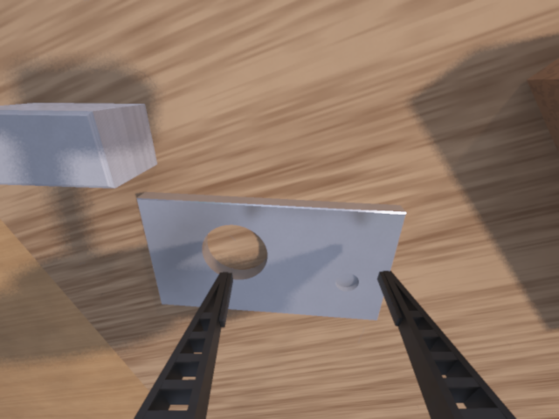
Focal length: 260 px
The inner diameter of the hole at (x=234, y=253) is 1.4 in.
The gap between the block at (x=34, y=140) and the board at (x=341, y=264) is 0.6 in.
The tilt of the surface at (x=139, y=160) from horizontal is 90°.
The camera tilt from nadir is 26°.
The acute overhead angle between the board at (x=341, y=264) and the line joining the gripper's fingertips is 2°.
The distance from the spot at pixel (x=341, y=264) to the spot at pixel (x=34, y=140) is 5.3 in.
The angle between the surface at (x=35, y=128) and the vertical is 90°.
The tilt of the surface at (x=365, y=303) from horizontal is 0°.
